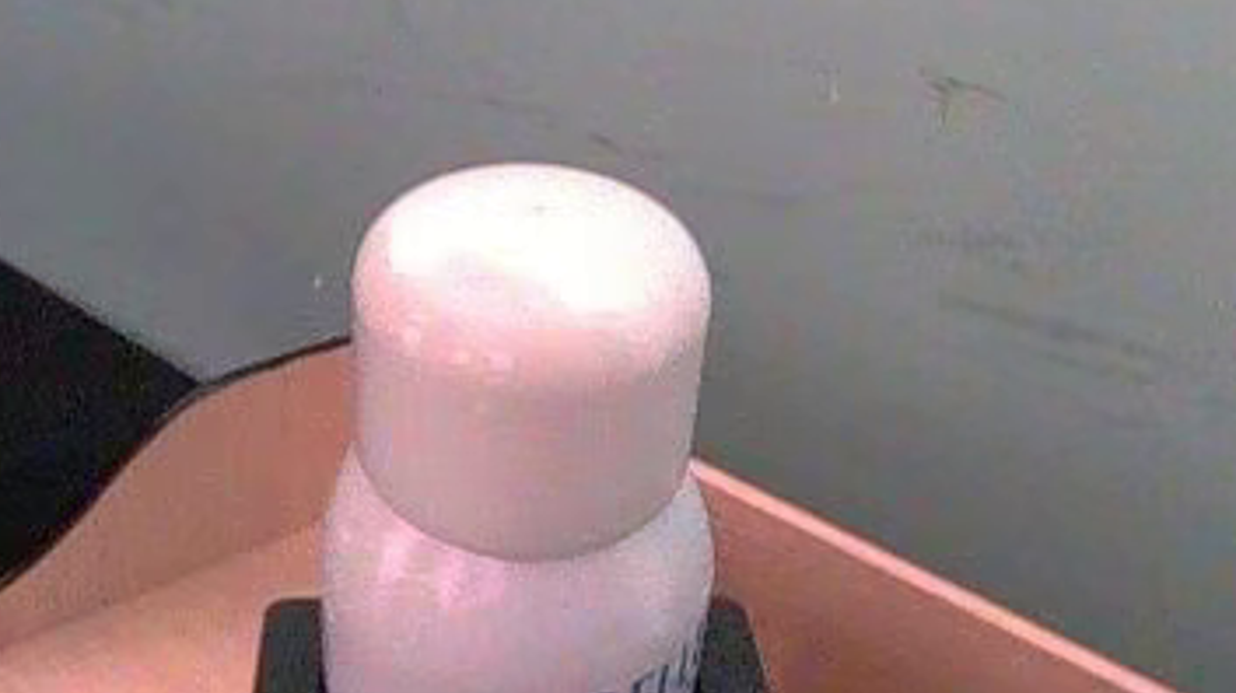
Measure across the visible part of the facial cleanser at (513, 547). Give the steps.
True span ≈ 3.9 cm
Opposite edges: (320, 547), (712, 547)
Span in pixels = 712 − 320 = 392 px
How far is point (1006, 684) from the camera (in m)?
0.285
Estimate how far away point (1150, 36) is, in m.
0.334
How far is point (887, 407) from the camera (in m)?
0.411
